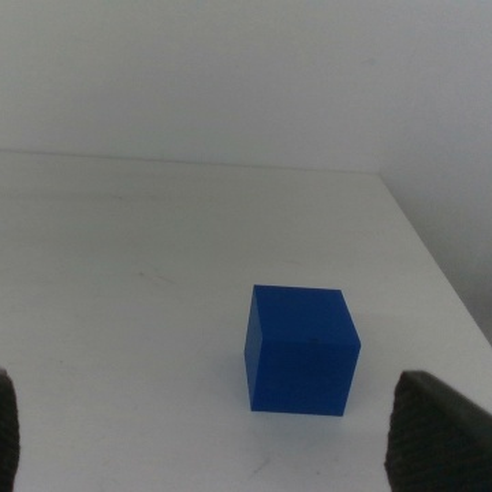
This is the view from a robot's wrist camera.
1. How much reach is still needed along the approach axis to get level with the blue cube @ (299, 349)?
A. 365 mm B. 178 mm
B
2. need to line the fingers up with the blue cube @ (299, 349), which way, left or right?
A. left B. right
B
